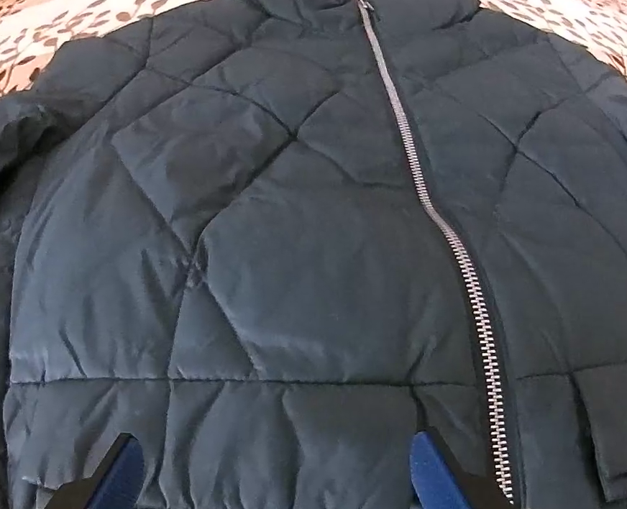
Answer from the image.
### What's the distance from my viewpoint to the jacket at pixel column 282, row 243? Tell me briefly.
Close to 17.8 centimeters.

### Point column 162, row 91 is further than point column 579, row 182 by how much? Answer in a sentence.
Point column 162, row 91 sits 3.6 centimeters further back.

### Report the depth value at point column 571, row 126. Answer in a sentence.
It's about 26.9 centimeters away.

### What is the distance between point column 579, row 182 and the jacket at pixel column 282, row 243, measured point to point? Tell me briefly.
19.1 centimeters

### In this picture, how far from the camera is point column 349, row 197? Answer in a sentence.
The camera is 19.8 centimeters from point column 349, row 197.

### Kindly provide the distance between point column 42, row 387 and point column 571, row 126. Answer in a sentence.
That's roughly 35.4 centimeters.

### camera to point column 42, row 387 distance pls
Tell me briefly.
Maybe 14.8 centimeters.

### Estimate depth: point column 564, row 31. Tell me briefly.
About 43.8 centimeters from the camera.

